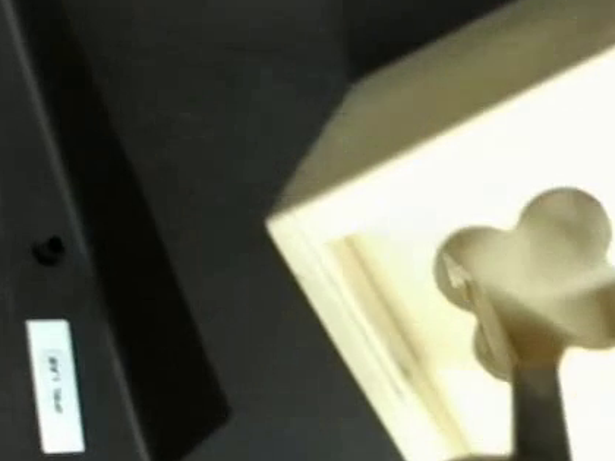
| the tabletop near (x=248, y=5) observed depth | 0.339 meters |
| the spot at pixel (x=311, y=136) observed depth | 0.349 meters |
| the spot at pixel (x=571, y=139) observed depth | 0.200 meters |
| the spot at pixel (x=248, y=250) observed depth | 0.366 meters |
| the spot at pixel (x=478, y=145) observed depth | 0.200 meters |
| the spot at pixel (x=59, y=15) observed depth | 0.346 meters |
